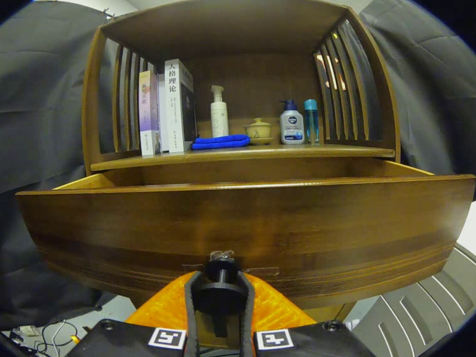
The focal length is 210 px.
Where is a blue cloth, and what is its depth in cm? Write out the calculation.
Location: (204, 143)
Endpoints: (192, 144), (249, 139)
Apparent size = √((249 − 192)² + (144 − 139)²) = 57 px
True size ≈ 13.3 cm
Distance = focal length × true size / apparent size = 210 × 13.3 / 57 = 49.0 cm
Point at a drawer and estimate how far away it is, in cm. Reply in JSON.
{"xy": [339, 227], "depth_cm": 13.1}
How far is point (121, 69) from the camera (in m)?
0.396
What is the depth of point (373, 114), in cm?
30.2
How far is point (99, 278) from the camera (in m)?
0.167
